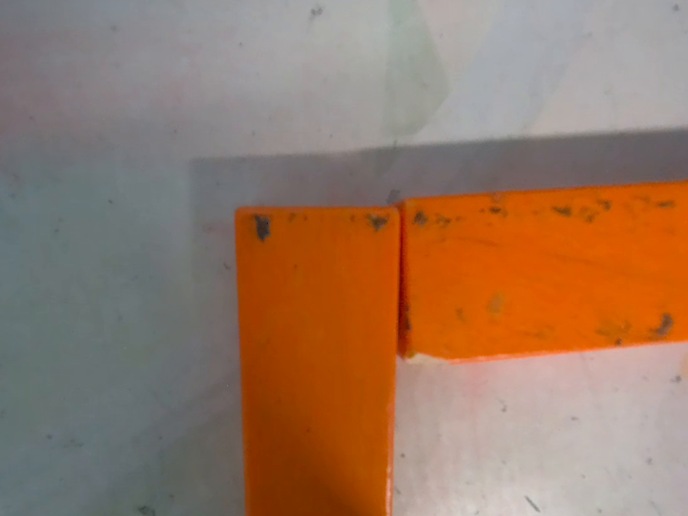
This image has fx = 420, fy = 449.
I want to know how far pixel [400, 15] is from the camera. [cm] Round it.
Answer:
about 9cm
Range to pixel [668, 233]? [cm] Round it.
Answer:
about 8cm
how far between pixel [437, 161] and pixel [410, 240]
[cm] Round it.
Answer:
about 2cm
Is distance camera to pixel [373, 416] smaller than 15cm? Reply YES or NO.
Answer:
YES
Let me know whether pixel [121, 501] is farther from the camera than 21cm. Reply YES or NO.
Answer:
NO
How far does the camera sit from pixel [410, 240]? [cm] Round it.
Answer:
about 8cm
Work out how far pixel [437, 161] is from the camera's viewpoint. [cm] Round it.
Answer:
about 9cm
